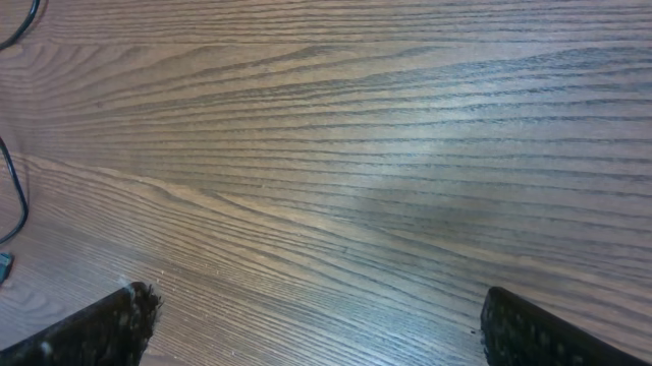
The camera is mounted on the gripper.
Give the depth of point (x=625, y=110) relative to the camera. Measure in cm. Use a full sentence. The camera sees point (x=625, y=110) at a depth of 17.0 centimeters.
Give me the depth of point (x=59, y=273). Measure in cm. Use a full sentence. The camera is separated from point (x=59, y=273) by 36.8 centimeters.
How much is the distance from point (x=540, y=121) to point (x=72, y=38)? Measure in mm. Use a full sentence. The straight-line distance between point (x=540, y=121) and point (x=72, y=38) is 423 millimeters.
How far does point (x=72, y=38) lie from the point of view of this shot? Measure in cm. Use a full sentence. The camera is separated from point (x=72, y=38) by 33.5 centimeters.
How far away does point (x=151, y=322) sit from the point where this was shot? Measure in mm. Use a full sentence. Point (x=151, y=322) has a depth from the camera of 96 millimeters.
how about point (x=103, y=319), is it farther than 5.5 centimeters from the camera yes
